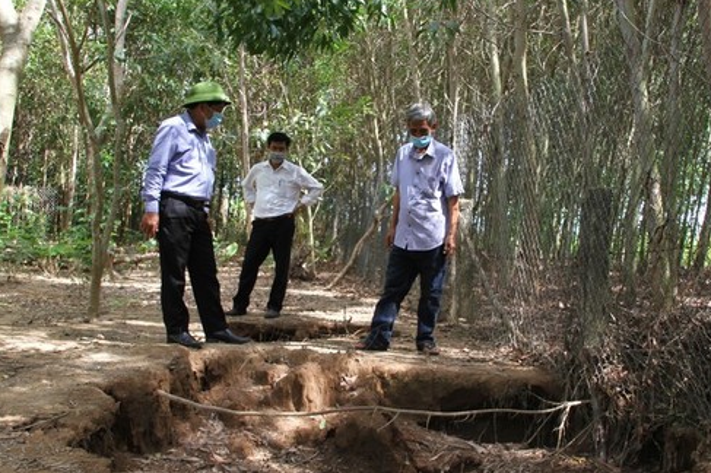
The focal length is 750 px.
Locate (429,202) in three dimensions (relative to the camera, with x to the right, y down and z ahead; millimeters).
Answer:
(507, -233, 5089)

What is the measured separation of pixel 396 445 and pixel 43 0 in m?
3.00

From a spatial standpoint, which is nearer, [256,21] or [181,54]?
[256,21]

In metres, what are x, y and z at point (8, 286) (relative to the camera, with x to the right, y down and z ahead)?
(-4.23, 0.61, 9.36)

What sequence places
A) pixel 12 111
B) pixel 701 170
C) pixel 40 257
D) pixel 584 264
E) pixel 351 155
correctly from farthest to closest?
pixel 351 155
pixel 40 257
pixel 584 264
pixel 701 170
pixel 12 111

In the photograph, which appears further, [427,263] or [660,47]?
[427,263]

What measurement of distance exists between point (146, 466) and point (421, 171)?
254cm

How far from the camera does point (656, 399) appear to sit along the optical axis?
3.85m

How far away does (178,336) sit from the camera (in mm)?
5038

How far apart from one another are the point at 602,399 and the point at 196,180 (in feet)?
9.31

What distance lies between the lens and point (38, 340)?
5343 millimetres

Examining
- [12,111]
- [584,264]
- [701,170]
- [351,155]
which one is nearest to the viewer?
[12,111]

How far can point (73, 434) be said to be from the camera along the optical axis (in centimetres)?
342

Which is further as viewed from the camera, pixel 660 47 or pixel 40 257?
pixel 40 257

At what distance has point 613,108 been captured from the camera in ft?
13.3

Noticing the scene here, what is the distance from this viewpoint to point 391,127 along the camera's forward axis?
1321 centimetres

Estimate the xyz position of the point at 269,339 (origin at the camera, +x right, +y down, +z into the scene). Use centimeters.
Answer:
(-72, 86, 630)

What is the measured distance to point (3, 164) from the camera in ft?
7.77

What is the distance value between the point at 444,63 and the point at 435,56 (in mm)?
573

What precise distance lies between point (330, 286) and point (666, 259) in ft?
23.8

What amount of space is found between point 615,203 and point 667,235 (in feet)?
1.52

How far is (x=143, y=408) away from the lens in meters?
4.20

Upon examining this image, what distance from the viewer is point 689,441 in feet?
12.0
